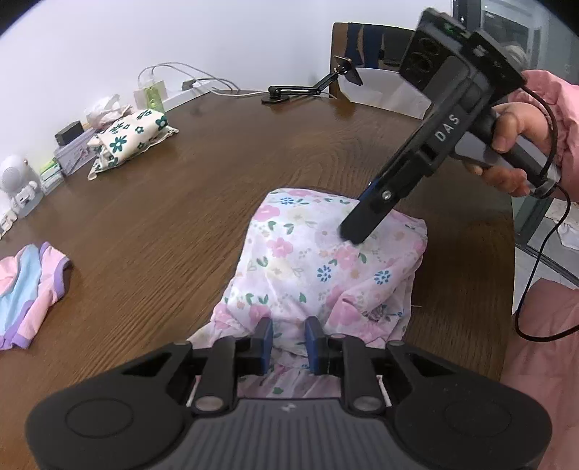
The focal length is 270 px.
which of the point at (177, 221) and the floral garment at (308, 275) does the camera see from farther away
=> The point at (177, 221).
What's the camera's distance to the point at (313, 245)?
=> Around 16 cm.
What distance is the point at (103, 354) from the camera at?
=> Around 17 cm.
Which one's nearer, the point at (139, 68) or the point at (167, 160)?
=> The point at (167, 160).
Along the viewing direction, how far away is the point at (431, 330)?
=> Around 17 cm.
Say the depth of the point at (359, 285).
=> Around 15 cm.
